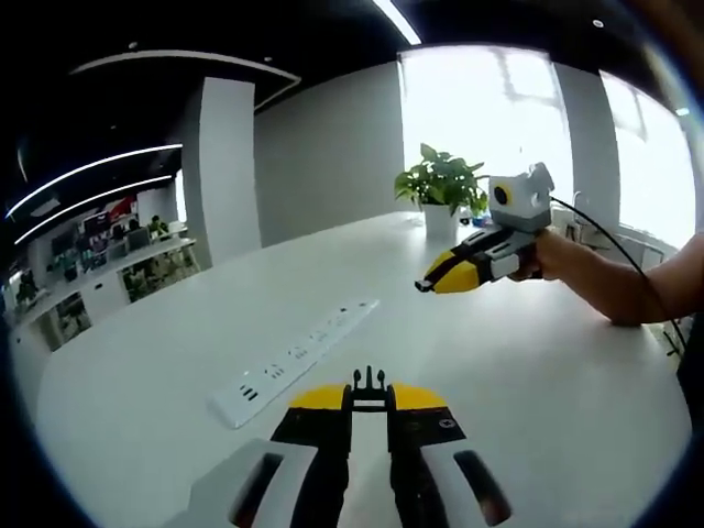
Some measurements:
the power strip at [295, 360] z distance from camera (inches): 10
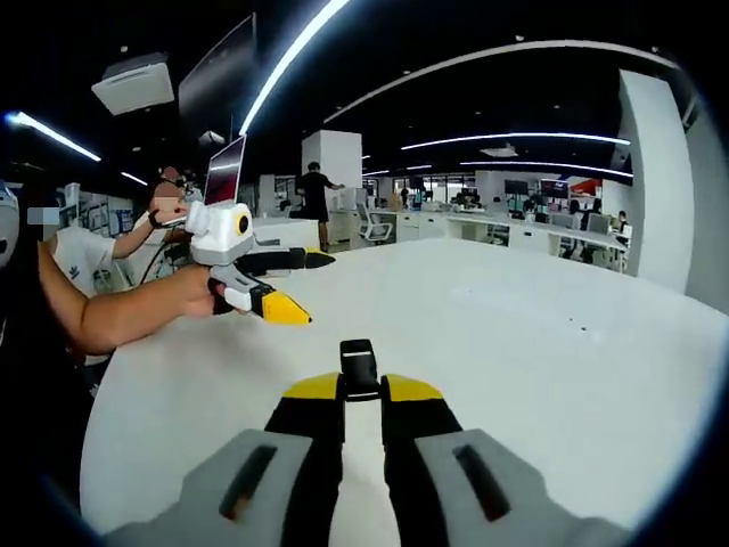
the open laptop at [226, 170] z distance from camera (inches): 28
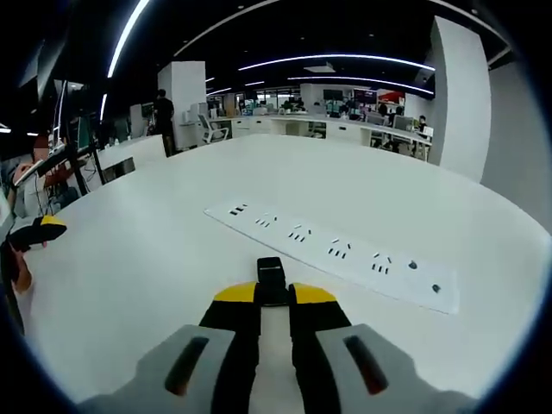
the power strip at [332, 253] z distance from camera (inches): 6
